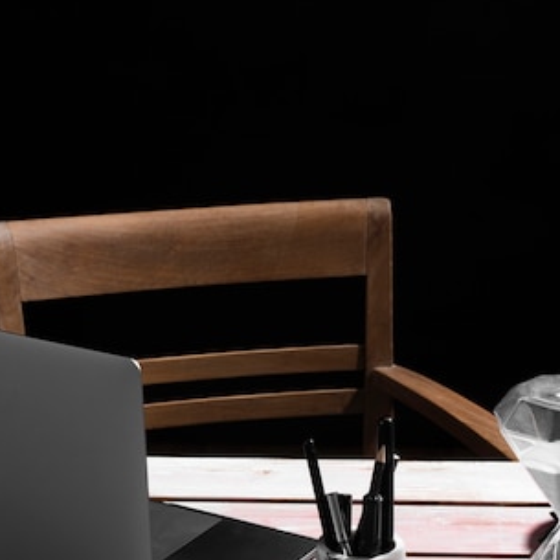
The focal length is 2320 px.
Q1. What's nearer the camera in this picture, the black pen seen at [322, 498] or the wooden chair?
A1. the black pen

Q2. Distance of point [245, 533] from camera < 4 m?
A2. yes

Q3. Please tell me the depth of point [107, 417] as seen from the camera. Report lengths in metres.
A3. ~1.56 m

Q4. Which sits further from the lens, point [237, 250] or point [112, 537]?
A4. point [237, 250]

